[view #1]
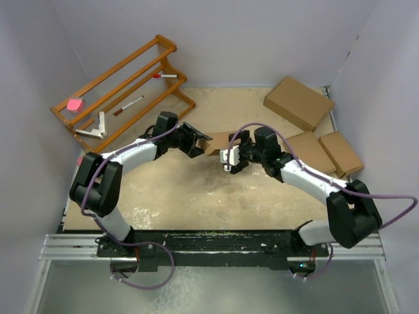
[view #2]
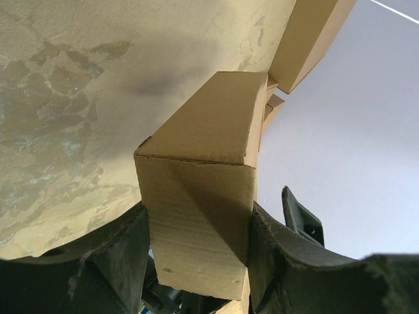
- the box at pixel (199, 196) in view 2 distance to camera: 11.6 cm
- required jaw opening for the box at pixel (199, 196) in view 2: 5.4 cm
